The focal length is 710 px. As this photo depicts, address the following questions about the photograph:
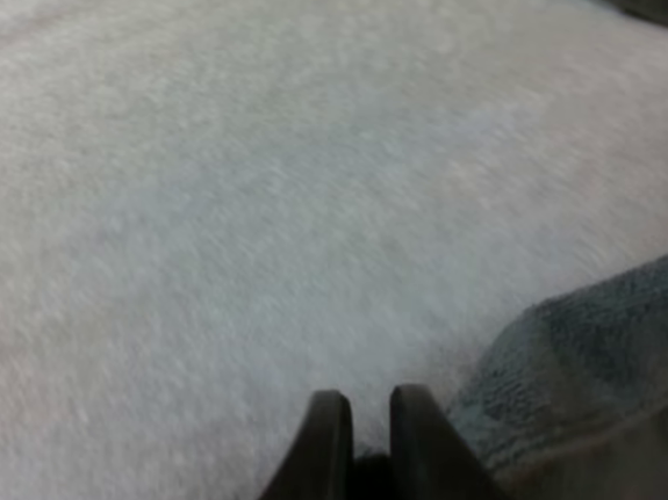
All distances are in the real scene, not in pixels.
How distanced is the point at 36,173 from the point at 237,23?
0.10 m

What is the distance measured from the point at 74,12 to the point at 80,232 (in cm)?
11.5

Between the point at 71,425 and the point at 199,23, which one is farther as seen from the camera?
the point at 199,23

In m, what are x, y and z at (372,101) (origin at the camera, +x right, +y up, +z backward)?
(0.015, 0.059, -0.280)

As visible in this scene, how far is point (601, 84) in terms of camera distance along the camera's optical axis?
28.9 centimetres

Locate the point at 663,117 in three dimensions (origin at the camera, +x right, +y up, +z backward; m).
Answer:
(0.130, 0.052, -0.281)

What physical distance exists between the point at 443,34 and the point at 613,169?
92 millimetres

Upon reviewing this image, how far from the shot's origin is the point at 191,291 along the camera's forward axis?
0.781 feet

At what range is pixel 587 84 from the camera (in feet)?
0.95

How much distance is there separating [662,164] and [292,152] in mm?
141

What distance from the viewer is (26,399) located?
22.0cm

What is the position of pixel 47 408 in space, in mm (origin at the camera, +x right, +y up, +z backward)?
(-88, -49, -219)

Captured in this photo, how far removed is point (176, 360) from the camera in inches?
8.90

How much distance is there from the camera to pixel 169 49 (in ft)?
0.97

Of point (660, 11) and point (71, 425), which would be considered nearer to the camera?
point (71, 425)

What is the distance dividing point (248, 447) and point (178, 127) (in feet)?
0.42

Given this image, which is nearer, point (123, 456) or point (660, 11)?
point (123, 456)

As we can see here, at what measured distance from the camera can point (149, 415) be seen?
0.22 meters

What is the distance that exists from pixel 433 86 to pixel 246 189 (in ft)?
0.29

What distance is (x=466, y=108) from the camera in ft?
0.92

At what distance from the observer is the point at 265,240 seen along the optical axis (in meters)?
0.25
